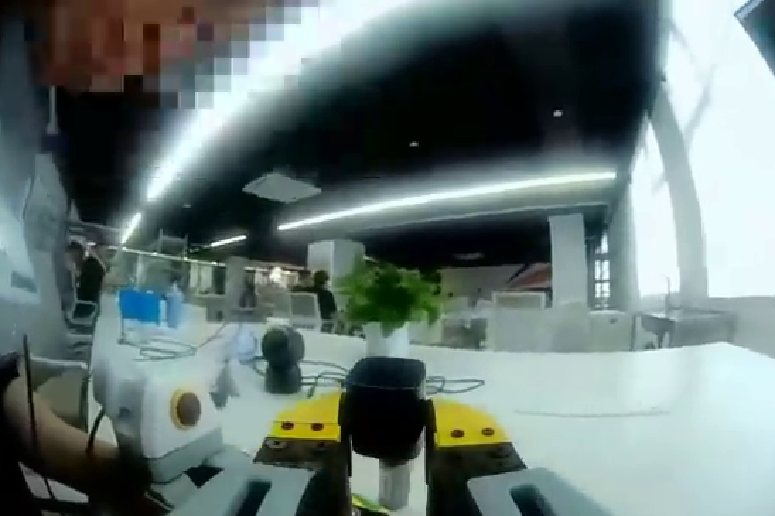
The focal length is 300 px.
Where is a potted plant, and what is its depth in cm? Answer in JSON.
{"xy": [388, 297], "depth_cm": 89.5}
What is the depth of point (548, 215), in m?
4.750
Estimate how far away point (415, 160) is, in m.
3.499
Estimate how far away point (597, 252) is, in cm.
455.2
